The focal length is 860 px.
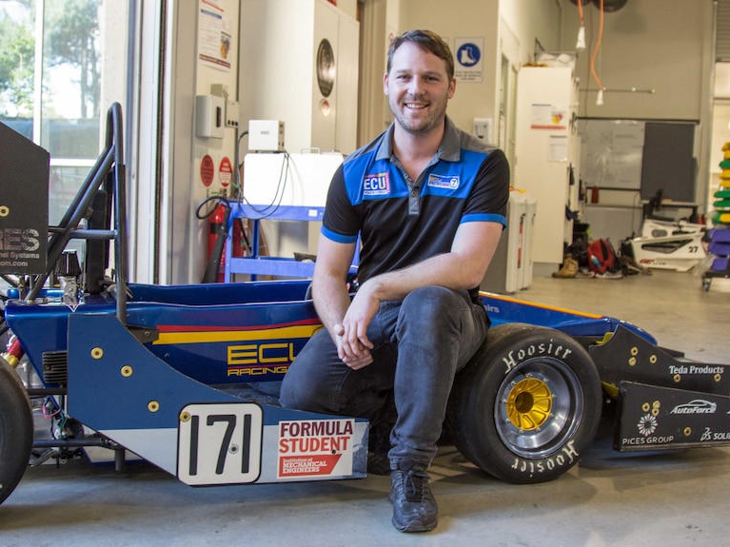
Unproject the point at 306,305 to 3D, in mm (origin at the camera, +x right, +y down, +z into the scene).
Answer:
(-178, 99, 2654)

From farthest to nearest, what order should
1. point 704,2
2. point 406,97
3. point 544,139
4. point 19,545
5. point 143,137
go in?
point 704,2 > point 544,139 > point 143,137 > point 406,97 > point 19,545

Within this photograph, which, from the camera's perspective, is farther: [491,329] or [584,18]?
[584,18]

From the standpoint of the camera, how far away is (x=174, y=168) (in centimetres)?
530

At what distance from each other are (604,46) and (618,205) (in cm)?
301

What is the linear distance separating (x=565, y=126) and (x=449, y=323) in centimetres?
929

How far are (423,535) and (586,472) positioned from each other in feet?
2.71

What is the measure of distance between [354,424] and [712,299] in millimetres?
7147

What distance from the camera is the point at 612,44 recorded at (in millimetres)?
16074

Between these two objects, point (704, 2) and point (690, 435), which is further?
point (704, 2)

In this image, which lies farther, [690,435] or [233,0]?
[233,0]

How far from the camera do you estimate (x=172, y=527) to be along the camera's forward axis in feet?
7.37

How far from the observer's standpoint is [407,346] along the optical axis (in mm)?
2313

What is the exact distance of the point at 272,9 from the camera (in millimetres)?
6099

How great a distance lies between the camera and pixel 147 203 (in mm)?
5248

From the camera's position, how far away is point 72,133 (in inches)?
201

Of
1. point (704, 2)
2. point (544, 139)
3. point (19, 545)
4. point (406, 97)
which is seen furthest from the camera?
point (704, 2)

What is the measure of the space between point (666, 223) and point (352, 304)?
1103 centimetres

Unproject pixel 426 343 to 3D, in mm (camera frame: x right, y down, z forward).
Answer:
(164, 187, 2286)

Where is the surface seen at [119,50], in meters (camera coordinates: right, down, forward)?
(-1.45, -1.32, 5.13)

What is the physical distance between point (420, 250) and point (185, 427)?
87cm

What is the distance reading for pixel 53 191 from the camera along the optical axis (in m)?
5.05

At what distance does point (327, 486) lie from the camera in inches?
103
